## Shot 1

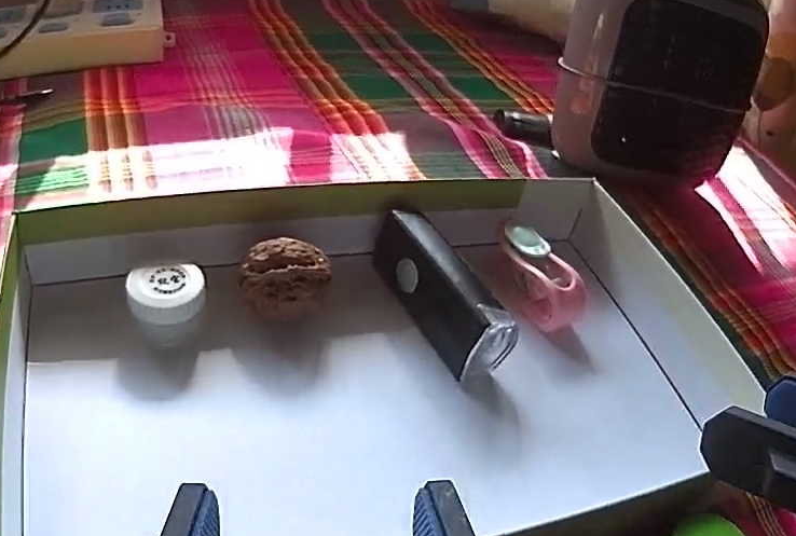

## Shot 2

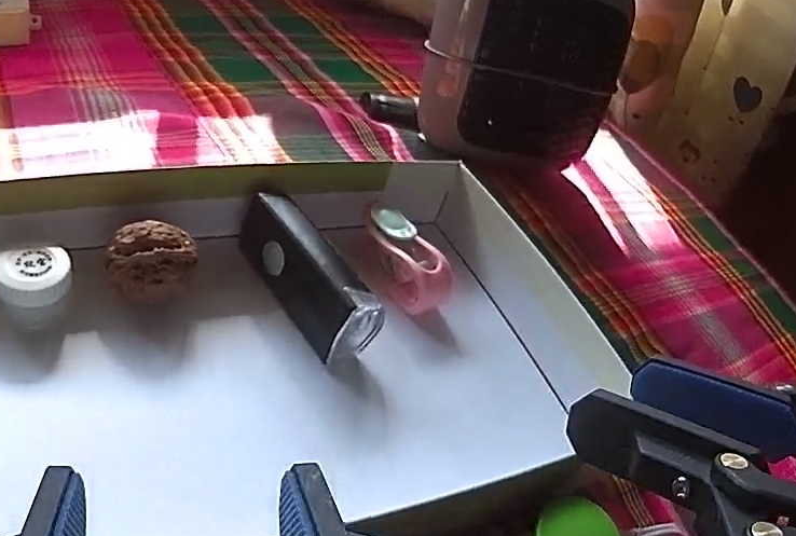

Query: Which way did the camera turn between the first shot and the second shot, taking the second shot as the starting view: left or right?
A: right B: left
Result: B
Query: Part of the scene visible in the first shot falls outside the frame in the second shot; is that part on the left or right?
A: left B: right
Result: A
